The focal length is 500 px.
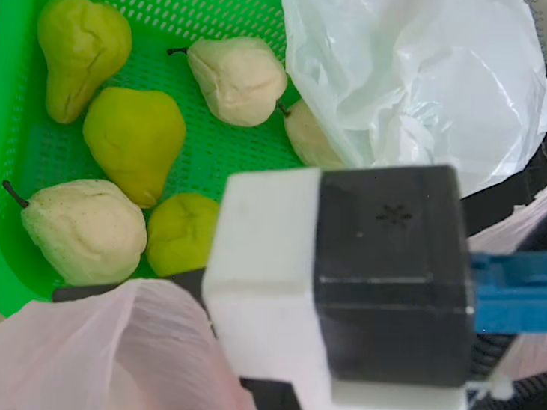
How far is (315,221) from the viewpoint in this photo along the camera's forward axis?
0.086 metres

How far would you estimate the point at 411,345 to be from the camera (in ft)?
0.268

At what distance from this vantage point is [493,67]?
1.402 ft

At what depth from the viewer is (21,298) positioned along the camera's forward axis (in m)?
0.267

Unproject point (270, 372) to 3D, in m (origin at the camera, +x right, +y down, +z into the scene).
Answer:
(-0.001, 0.028, 0.093)

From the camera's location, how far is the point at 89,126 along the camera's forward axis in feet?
1.129

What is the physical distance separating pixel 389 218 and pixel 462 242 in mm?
11

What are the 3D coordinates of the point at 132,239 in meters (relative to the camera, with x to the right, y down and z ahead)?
(-0.098, 0.022, 0.335)

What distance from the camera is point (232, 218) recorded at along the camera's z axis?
3.53 inches

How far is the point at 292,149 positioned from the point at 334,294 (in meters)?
0.434

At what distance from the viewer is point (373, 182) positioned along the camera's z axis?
89 millimetres

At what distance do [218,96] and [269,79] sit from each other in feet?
0.142

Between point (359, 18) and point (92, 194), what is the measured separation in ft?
0.819

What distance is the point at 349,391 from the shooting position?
92 millimetres

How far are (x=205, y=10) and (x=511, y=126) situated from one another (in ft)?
0.882

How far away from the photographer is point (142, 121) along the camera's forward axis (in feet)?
1.116

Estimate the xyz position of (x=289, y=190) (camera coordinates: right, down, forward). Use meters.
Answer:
(0.002, -0.003, 0.092)

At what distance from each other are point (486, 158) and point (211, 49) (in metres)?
0.248
